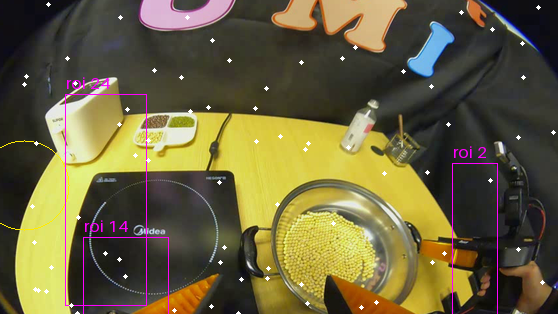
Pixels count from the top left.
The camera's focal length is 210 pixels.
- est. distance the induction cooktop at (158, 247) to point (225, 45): 20.2 inches.
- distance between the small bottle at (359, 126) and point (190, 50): 19.5 inches.
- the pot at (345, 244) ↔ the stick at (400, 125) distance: 19.7 inches.
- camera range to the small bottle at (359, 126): 21.1 inches.
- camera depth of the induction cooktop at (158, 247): 8.3 inches.
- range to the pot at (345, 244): 12.7 inches.
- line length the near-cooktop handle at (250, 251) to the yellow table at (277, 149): 12.9 inches.
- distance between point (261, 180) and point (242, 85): 12.4 inches.
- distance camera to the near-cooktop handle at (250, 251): 9.1 inches.
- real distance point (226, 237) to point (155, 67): 20.7 inches.
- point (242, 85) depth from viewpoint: 21.7 inches.
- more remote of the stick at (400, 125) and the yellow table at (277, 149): The stick.
